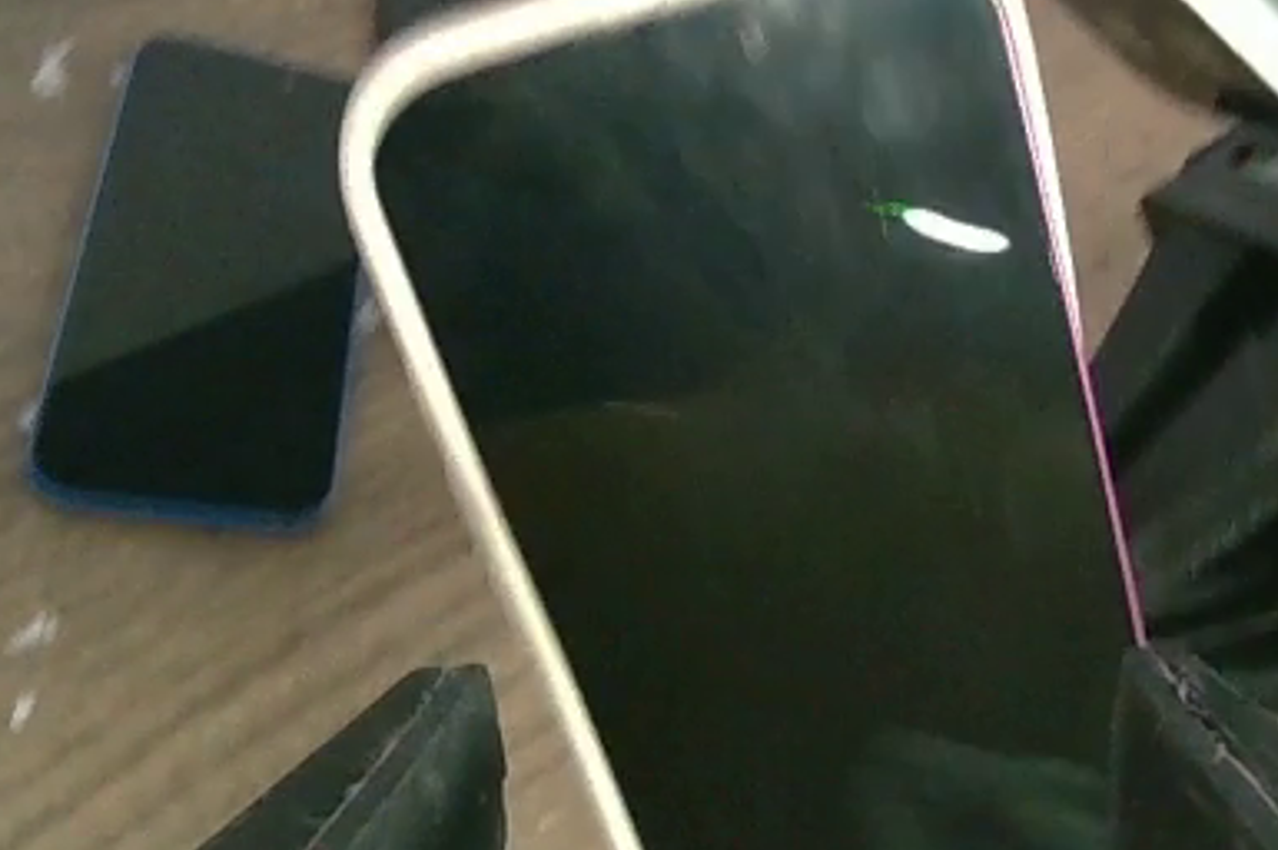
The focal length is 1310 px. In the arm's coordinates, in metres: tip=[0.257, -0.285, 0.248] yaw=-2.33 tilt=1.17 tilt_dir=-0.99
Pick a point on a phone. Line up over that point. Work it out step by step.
Phone: pixel (781, 486)
Spot straight below the gripper: below the image
Offset right in the image ≈ 0.015 m
Offset up in the image ≈ 0.042 m
Image right, in the arm's axes = (cos(yaw), sin(yaw)) = (cos(-2.33), sin(-2.33)) = (-0.688, -0.725)
Image up, in the arm's axes = (-sin(yaw), cos(yaw)) = (0.725, -0.688)
Move = offset right × image right + offset up × image up = 0.015 × (-0.688, -0.725) + 0.042 × (0.725, -0.688) = (0.020, -0.040) m
Target = tip + move = (0.257, -0.285) + (0.020, -0.040) = (0.277, -0.325) m
Length of the move = √(0.020² + (-0.040)²) = 0.045 m
Lined up to begin with (within 0.02 m)? 0.045 ≥ 0.02, so no
